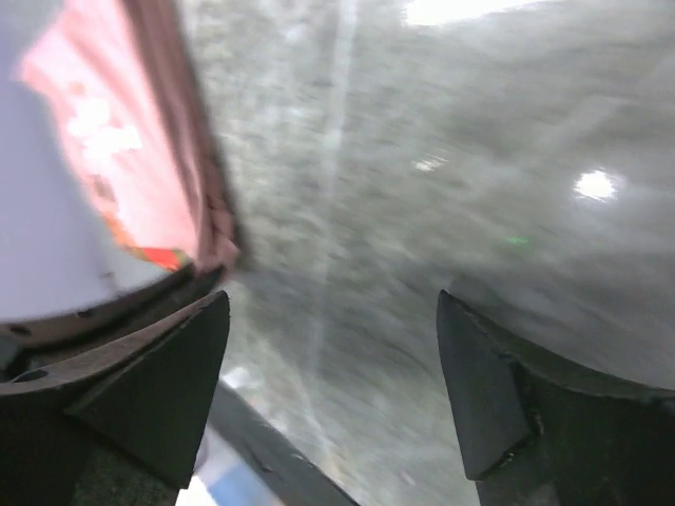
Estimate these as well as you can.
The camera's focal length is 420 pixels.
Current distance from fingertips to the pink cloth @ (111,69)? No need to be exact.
8 inches
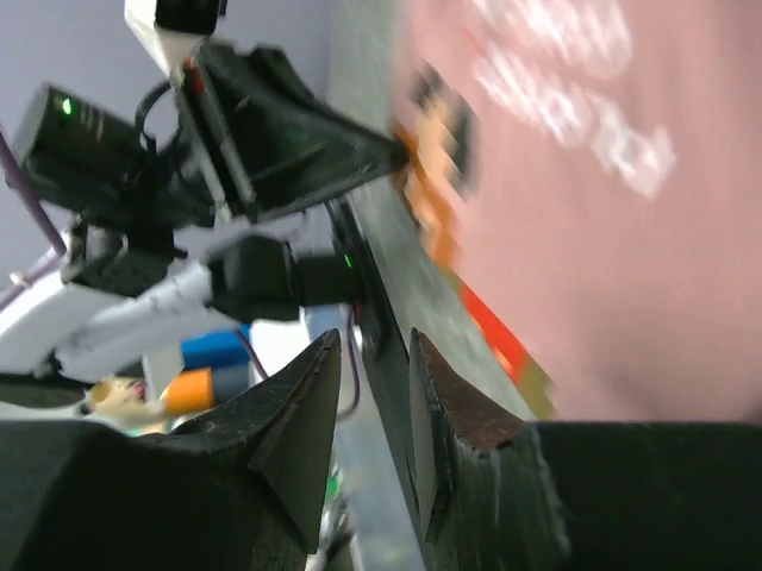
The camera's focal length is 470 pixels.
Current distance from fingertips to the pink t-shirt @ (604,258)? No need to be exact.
3 inches
